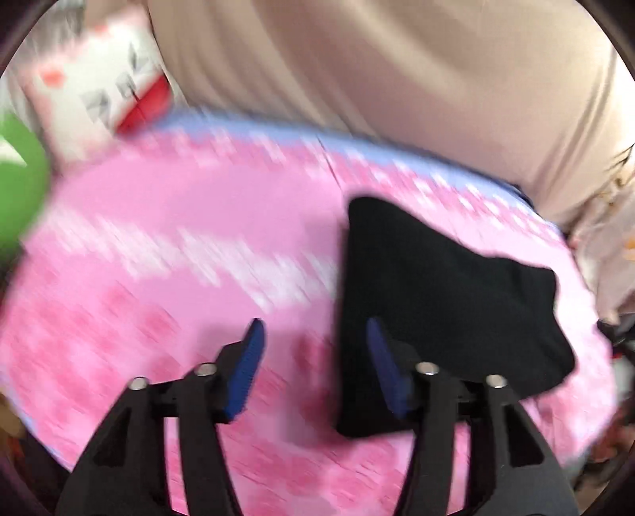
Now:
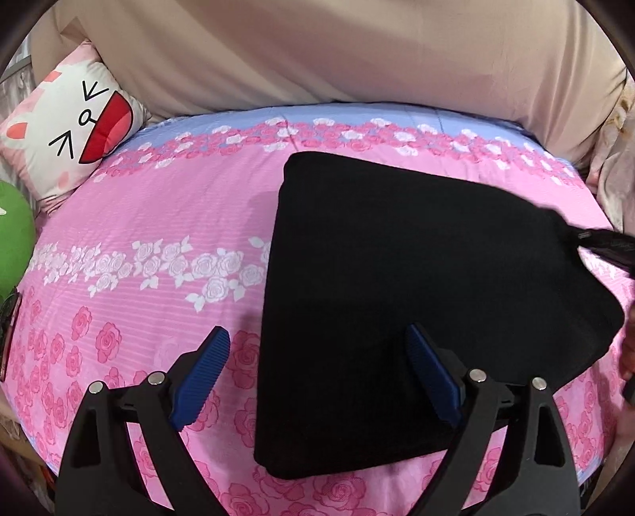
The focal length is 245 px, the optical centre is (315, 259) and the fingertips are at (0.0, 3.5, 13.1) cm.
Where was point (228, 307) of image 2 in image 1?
[295, 315]
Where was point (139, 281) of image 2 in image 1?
[195, 272]
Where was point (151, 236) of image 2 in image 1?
[201, 230]
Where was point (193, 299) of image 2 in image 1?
[258, 300]
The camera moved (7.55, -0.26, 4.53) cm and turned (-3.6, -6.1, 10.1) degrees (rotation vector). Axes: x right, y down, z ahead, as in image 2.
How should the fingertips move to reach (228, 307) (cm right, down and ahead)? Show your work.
Match in image 1: (295, 315)
Lens distortion: small
Corrected for the turn = (295, 315) rotated by (3.6, 6.1, -10.1) degrees = (330, 299)
Shift in x = 330 − 228 = 102 px
Pixels from centre = 330 − 315 = 15 px
Depth = (focal length × move right − pixels from centre × move ahead) / shift = (245 × 7.55 − 15 × 4.53) / 102 = (1849.75 − 67.95) / 102 = 1781.8 / 102 = 17.5 cm
Right of the camera ≈ -6.7 cm
Down from the camera ≈ 3.7 cm
From the fingertips = (right, down, depth) − fingertips = (-6.7, 3.7, 17.5) − (0.0, 3.5, 13.1) = (-6.7, 0.2, 4.4) cm
Between the fingers? no
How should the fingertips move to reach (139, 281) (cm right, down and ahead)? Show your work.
Match in image 1: (195, 272)
Lens distortion: too large to triangulate
Depth ≈ 18.9 cm
Right of the camera ≈ -16.8 cm
Down from the camera ≈ 2.1 cm
From the fingertips = (right, down, depth) − fingertips = (-16.8, 2.1, 18.9) − (0.0, 3.5, 13.1) = (-16.8, -1.4, 5.8) cm
Between the fingers? no
